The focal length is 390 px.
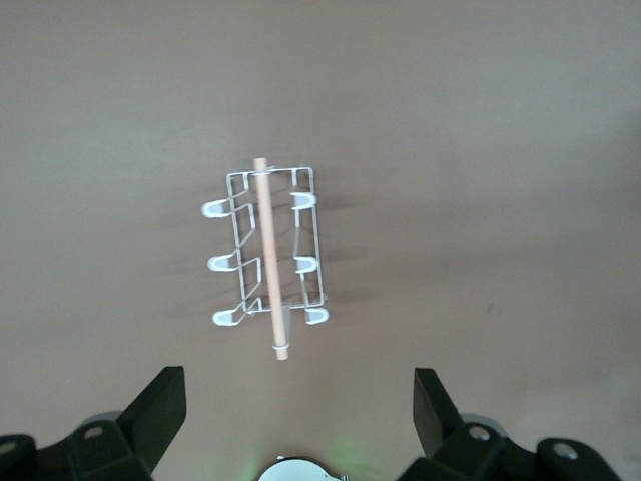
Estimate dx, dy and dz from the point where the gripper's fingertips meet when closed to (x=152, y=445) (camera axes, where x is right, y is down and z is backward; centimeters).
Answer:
(-4.5, 0.2, 4.0)

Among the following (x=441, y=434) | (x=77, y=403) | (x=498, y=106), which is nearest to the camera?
(x=441, y=434)

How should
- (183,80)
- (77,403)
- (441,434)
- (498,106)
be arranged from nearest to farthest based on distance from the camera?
(441,434) → (183,80) → (498,106) → (77,403)

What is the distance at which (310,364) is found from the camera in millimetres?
684

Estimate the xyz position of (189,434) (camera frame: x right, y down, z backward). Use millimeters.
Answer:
(-240, 340, -692)

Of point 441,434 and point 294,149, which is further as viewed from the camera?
point 294,149

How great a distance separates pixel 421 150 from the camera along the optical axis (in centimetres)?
63.1

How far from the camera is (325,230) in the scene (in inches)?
25.32

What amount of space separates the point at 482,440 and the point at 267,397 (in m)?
0.643

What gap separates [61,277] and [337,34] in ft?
1.915

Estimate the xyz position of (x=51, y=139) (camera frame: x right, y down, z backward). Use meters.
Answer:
(-0.416, -0.161, -0.588)

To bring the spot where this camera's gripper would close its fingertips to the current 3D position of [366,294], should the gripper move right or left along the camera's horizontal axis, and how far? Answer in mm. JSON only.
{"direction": "right", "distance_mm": 83}

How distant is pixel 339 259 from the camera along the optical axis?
0.653 metres

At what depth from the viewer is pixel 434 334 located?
0.690m

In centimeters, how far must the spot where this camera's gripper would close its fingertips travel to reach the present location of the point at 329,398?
57.6

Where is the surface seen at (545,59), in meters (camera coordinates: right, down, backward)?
(0.356, -0.298, -0.618)

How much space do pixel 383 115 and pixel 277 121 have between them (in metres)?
0.167

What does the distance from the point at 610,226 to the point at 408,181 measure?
1.232 feet

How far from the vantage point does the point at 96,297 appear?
636 mm

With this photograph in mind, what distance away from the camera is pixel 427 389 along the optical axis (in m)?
0.133

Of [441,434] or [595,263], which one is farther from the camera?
[595,263]

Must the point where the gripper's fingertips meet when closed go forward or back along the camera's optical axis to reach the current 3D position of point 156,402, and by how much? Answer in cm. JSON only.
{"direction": "back", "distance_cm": 4.0}

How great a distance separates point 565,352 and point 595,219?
0.248 metres

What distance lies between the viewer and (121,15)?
0.566 meters

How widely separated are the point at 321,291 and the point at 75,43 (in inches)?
20.78

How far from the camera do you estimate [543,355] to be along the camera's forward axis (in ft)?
2.341

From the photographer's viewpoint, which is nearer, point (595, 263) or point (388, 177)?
point (388, 177)
